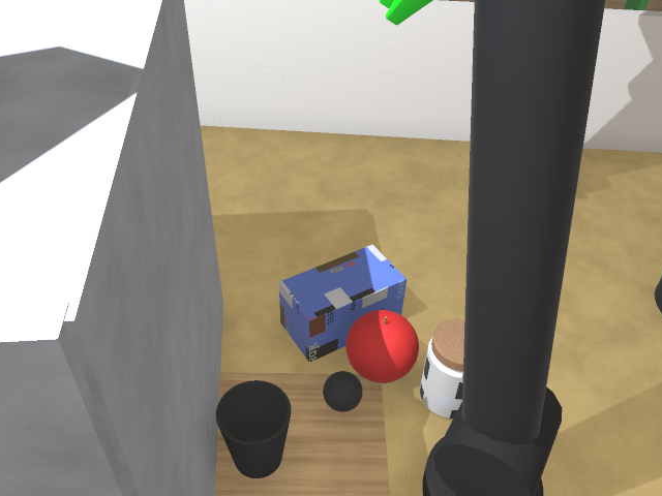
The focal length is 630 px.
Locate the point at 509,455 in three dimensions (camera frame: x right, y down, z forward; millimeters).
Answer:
(139, 162, 491)

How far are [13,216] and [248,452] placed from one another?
1.243 ft

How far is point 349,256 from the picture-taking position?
756 mm

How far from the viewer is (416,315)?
2.580 feet

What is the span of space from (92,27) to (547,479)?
0.570 metres

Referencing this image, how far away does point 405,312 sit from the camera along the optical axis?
79.0cm

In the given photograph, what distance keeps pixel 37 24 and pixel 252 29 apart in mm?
631

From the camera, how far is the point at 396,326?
675 millimetres

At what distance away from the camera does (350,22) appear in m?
0.967

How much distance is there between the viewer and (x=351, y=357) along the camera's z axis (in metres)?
0.683

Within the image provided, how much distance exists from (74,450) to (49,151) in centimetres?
13.3

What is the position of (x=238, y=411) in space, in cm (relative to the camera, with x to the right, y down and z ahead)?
(-9.1, 16.2, 62.0)

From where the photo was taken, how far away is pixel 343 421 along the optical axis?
0.671 m

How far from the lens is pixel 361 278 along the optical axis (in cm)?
72.9

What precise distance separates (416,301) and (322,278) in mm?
146

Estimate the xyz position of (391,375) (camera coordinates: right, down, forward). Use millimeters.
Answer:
(65, 137, 671)

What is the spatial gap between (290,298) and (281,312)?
5.1 centimetres

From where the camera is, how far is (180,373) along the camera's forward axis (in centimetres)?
43.1
